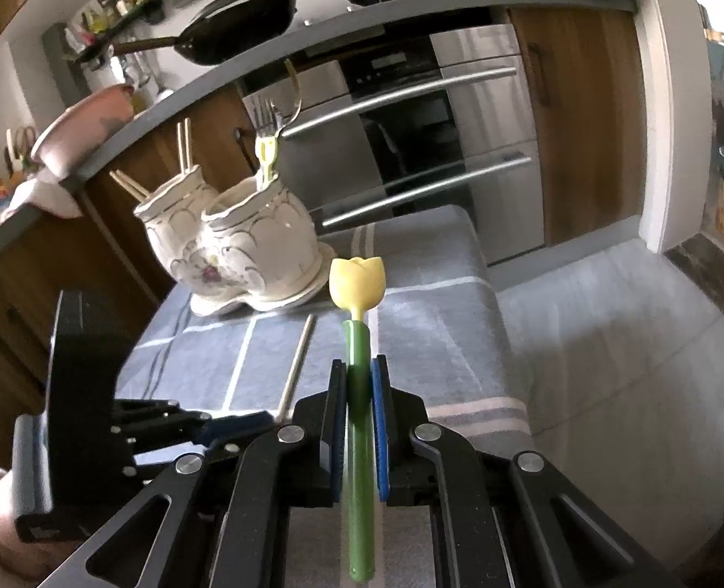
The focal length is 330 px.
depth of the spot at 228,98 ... 536 mm.
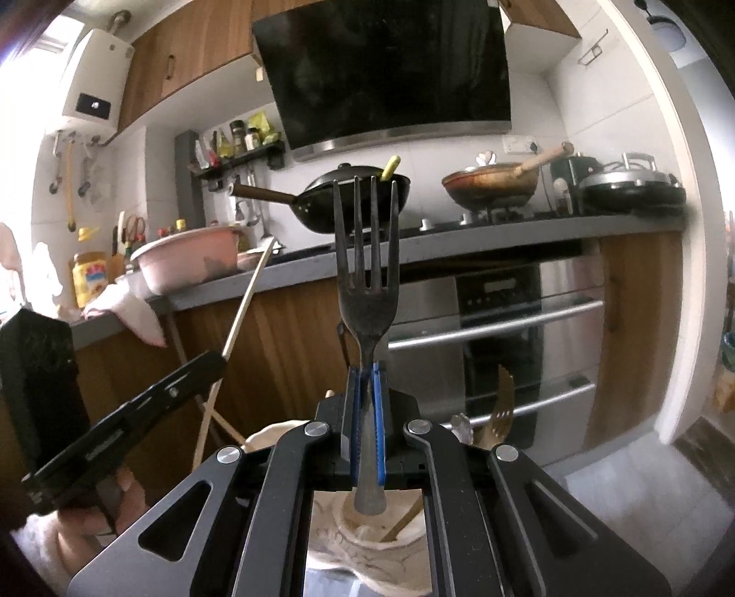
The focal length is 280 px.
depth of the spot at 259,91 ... 837 mm.
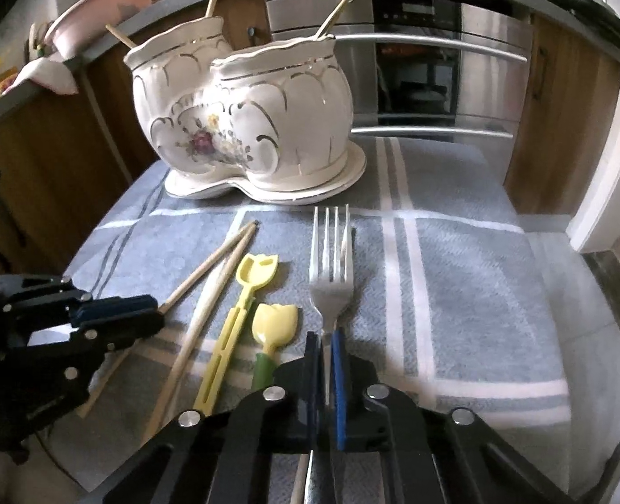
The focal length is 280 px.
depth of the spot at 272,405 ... 72 mm.
